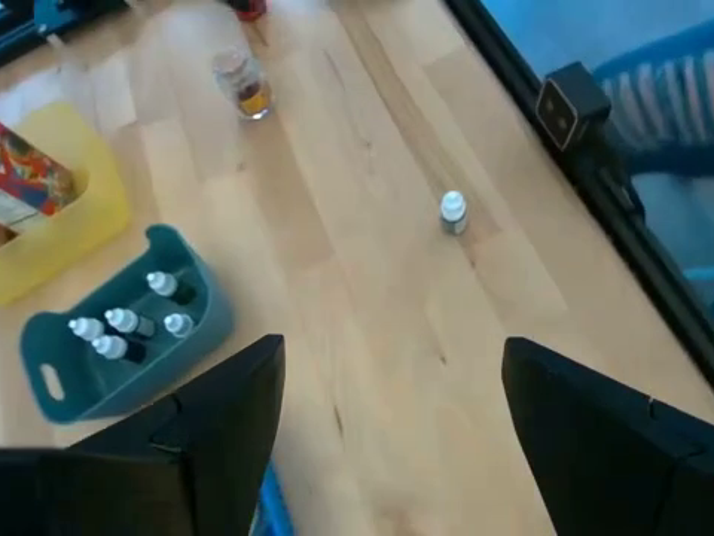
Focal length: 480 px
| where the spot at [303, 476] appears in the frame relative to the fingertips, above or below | below |
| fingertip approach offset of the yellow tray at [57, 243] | 0.312 m |
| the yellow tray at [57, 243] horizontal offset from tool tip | 0.270 m left |
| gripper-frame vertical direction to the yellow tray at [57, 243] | down |
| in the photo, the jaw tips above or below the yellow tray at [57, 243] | below |
